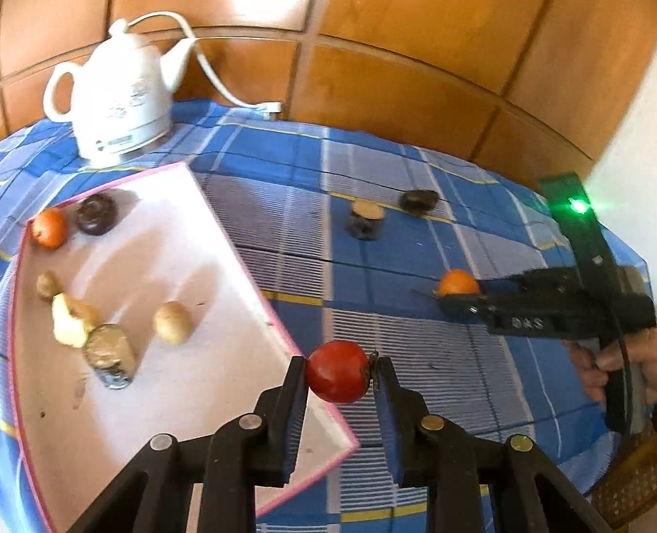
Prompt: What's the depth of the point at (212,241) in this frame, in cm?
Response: 23.4

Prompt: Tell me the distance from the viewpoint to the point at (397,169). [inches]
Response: 16.8

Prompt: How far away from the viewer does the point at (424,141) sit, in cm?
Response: 53.4

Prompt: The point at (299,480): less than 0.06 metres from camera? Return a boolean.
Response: False

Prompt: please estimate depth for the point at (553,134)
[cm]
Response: 49.0

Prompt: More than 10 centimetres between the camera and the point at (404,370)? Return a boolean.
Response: True

